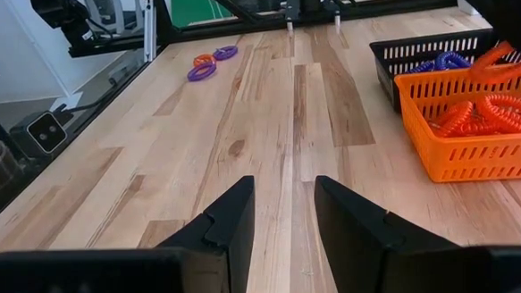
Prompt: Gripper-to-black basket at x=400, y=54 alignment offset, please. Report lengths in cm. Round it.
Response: Just 17 cm right and 2 cm up.

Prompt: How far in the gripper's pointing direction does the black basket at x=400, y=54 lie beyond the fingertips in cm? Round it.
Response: I'd say 30 cm.

